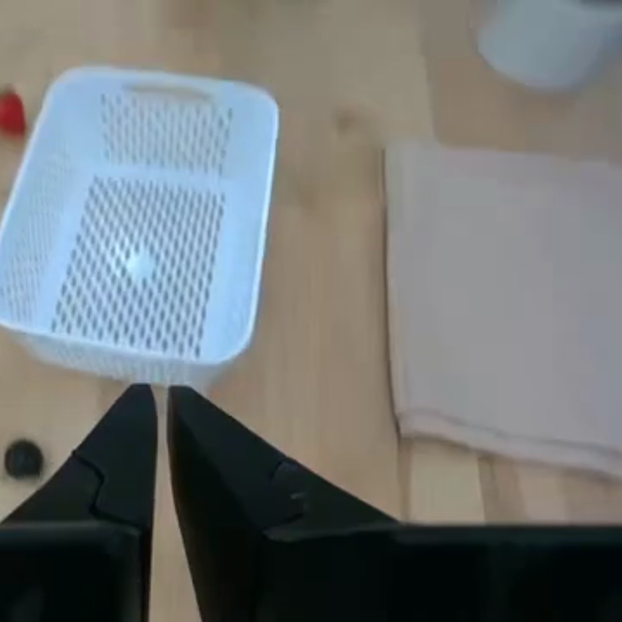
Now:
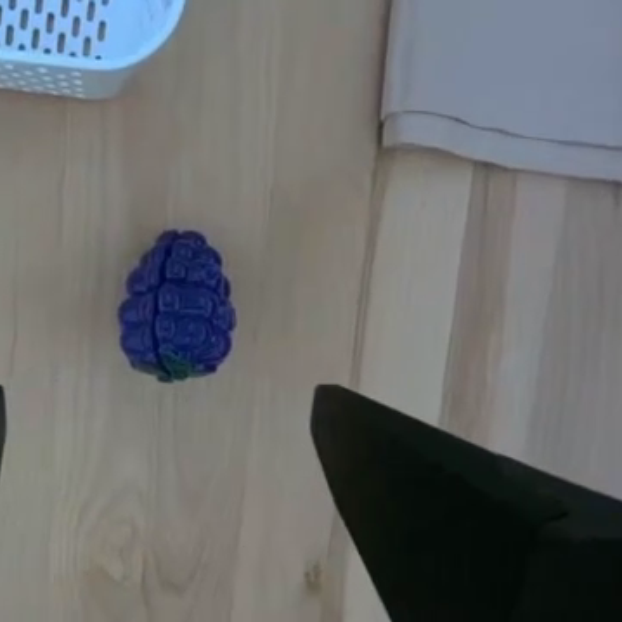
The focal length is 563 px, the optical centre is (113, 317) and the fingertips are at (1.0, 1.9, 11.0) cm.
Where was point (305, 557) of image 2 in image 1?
out of view
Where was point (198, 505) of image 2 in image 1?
out of view
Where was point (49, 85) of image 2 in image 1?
[167, 376]
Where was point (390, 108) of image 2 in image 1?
[400, 409]
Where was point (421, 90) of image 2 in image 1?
[421, 394]
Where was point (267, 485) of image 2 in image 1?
out of view
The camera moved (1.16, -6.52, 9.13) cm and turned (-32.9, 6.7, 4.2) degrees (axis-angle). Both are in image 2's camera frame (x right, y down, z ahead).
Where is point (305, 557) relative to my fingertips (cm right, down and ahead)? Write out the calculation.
Same point in image 1: out of view, so can't triangulate
Depth by eye ≈ 28.4 cm
Right of the camera = (x − centre x) × depth / focal length = (305 − 113) × 28.4 / 563 = 9.7 cm
Down from the camera = (y − centre y) × depth / focal length = (557 − 317) × 28.4 / 563 = 12.1 cm
Offset = (right, down, depth) − fingertips = (9.7, 12.1, 28.4) − (1.0, 1.9, 11.0) = (8.7, 10.2, 17.4) cm
Between the fingers? no
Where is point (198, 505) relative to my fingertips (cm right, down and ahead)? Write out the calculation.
Same point in image 1: out of view, so can't triangulate
Depth by eye ≈ 27.7 cm
Right of the camera = (x − centre x) × depth / focal length = (198 − 113) × 27.7 / 563 = 4.2 cm
Down from the camera = (y − centre y) × depth / focal length = (505 − 317) × 27.7 / 563 = 9.2 cm
Offset = (right, down, depth) − fingertips = (4.2, 9.2, 27.7) − (1.0, 1.9, 11.0) = (3.2, 7.3, 16.7) cm
Between the fingers? no
